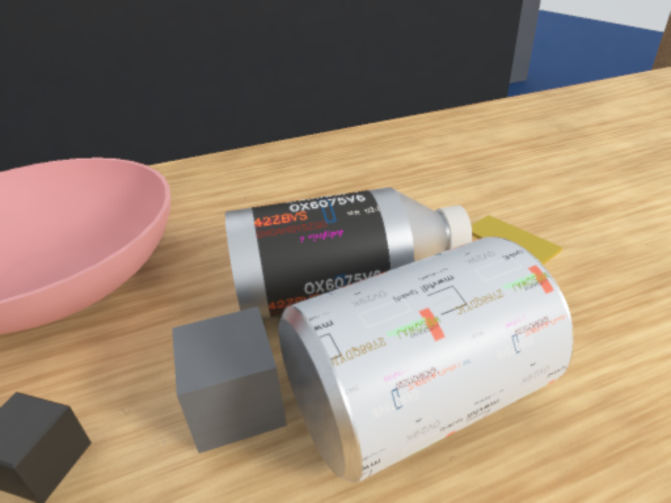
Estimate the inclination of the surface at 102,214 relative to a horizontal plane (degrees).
37°
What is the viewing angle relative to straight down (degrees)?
55°
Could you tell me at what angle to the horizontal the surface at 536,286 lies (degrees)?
30°
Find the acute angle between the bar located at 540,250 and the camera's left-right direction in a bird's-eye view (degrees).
50°
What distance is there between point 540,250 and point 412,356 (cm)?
19.4 cm
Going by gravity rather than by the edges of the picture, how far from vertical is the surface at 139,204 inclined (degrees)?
41°
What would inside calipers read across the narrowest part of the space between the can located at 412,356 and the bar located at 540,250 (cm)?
8.0 cm
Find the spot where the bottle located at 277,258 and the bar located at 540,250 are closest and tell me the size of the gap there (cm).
4.1 cm
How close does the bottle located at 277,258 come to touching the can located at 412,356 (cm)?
1.6 cm
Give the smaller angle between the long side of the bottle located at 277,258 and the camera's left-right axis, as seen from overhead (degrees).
13°
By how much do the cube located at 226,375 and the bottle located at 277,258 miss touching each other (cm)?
1.6 cm
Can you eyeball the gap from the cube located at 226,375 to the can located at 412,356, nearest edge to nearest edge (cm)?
0.5 cm
